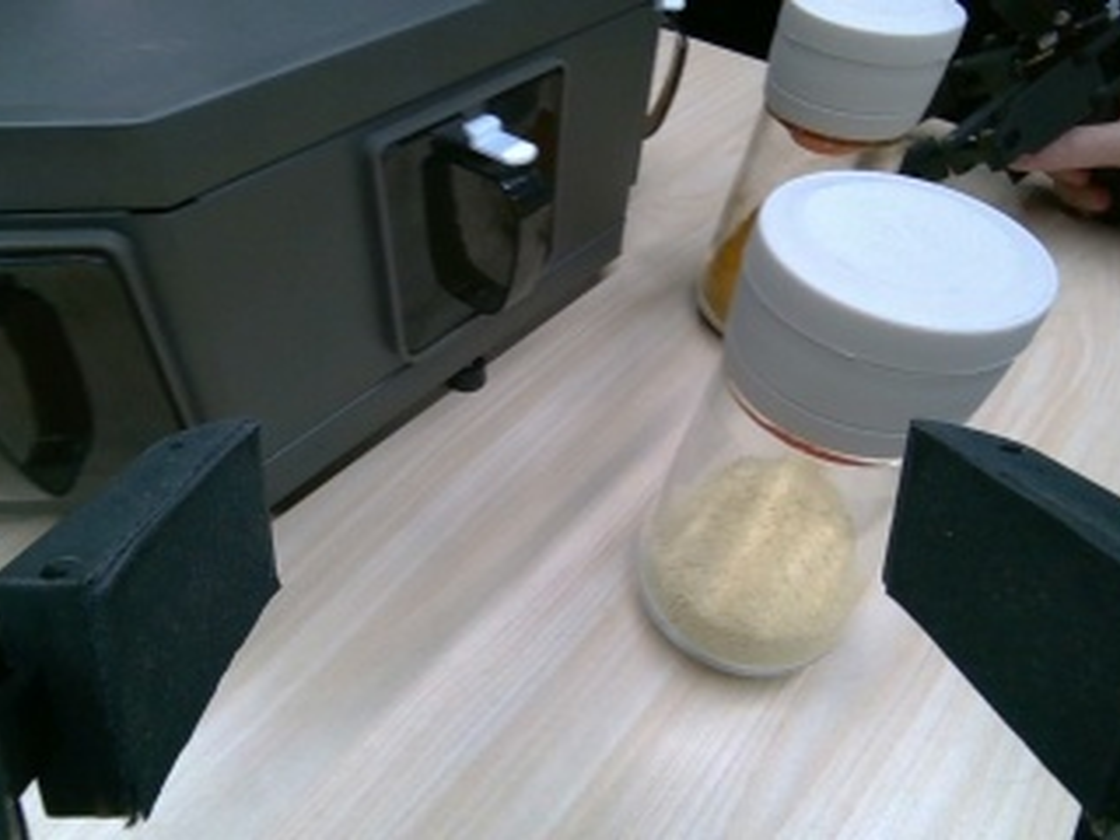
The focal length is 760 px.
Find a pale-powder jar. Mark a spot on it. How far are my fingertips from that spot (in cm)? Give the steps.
Where the fingertips would meet: at (579, 471), depth ≈ 11.4 cm
Pale-powder jar: at (841, 421), depth ≈ 12.7 cm
Forward = object depth - fingertip depth = 12.7 - 11.4 = 1.3 cm
Right of the fingertips ≈ 4.5 cm
Down from the fingertips ≈ -0.7 cm
Distance = √(forward² + right² + down²) = √(1.3² + 4.5² + (-0.7)²) = 4.7 cm
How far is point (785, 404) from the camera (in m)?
0.131
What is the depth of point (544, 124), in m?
0.209
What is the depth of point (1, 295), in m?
0.137
